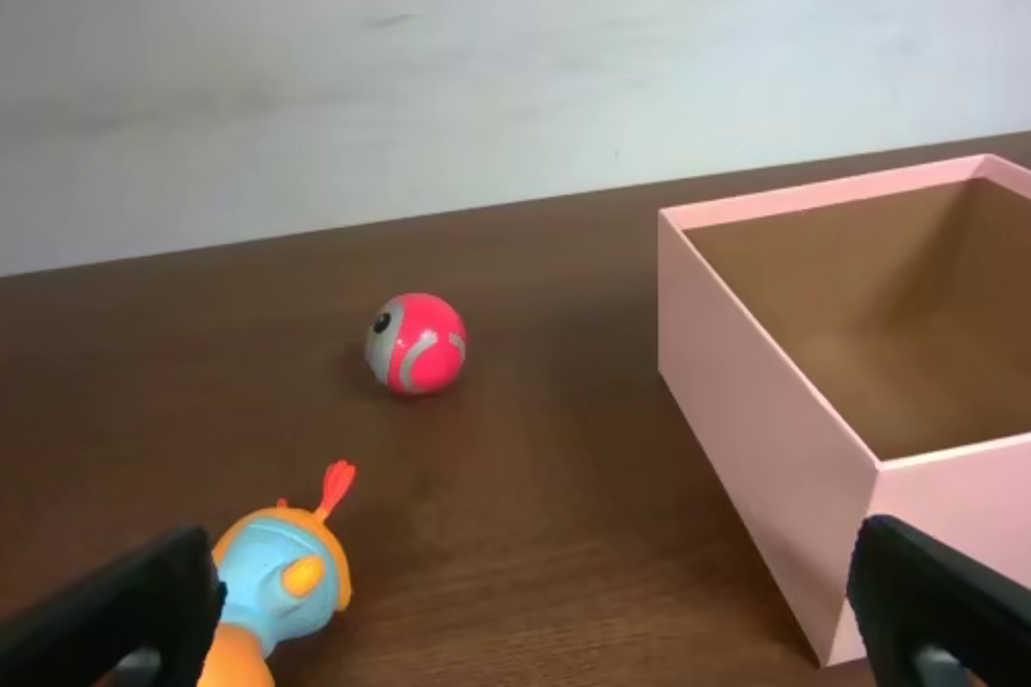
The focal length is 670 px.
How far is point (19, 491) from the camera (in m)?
0.371
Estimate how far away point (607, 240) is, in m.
0.545
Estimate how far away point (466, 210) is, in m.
0.628
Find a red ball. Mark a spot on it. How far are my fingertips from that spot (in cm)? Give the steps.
Where the fingertips would meet: at (535, 555), depth ≈ 9.5 cm
Red ball: at (419, 329), depth ≈ 37.8 cm
Forward = object depth - fingertip depth = 37.8 - 9.5 = 28.3 cm
Right of the fingertips ≈ -6.9 cm
Down from the fingertips ≈ -2.8 cm
Straight-line distance = sqrt(forward^2 + right^2 + down^2) = sqrt(28.3^2 + (-6.9)^2 + (-2.8)^2) = 29.3 cm
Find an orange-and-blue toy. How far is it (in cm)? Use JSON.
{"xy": [281, 560], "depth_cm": 24.9}
